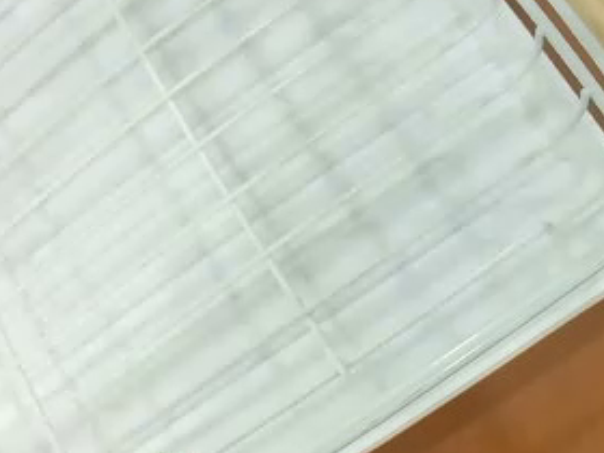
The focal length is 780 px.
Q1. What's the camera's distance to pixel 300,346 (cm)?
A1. 29.7

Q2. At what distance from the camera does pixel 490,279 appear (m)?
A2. 0.283

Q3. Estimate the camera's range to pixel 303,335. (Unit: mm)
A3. 298

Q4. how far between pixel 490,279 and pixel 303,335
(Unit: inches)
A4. 2.9

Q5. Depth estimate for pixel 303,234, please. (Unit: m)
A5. 0.303

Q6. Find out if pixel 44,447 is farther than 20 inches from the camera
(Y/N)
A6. N

